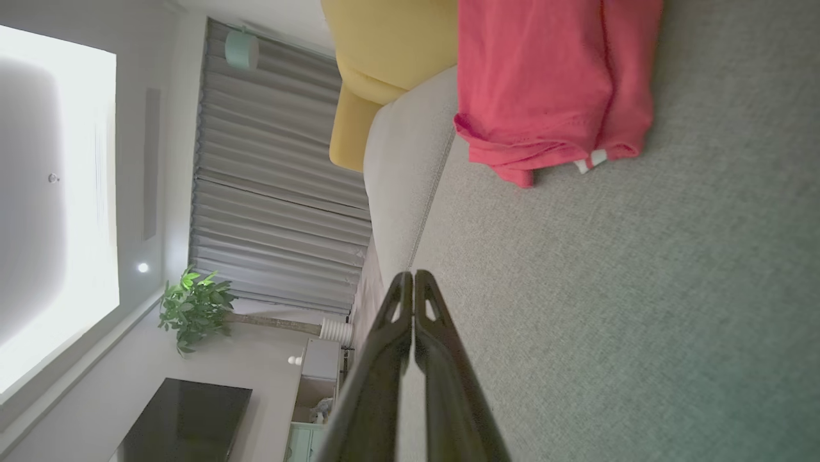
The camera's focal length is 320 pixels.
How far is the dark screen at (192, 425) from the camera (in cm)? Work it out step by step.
Real size ≈ 72.9 cm
Edges: (137, 418), (237, 432)
Size in the image = √((237 - 137)² + (432 - 418)²) = 101 px
Distance from the camera = focal length × real size / size in the image = 320 × 72.9 / 101 = 231.0 cm
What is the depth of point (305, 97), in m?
3.345
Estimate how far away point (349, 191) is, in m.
3.785
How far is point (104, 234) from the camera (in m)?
2.680
